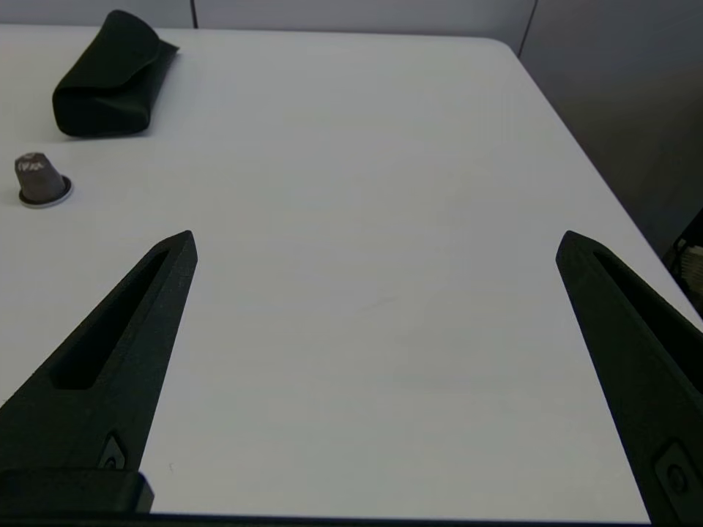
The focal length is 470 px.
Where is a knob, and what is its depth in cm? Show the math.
Position in the image: (39, 180)
Edge pixels: (39, 152), (48, 204)
Span in the image = √((48 − 39)² + (204 − 152)²) = 53 px
Actual span ≈ 3.5 cm
Distance = focal length × actual span ÷ span in the image = 470 × 3.5 ÷ 53 = 31.0 cm
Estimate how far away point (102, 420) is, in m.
0.075
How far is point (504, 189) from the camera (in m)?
0.361
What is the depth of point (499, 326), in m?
0.268
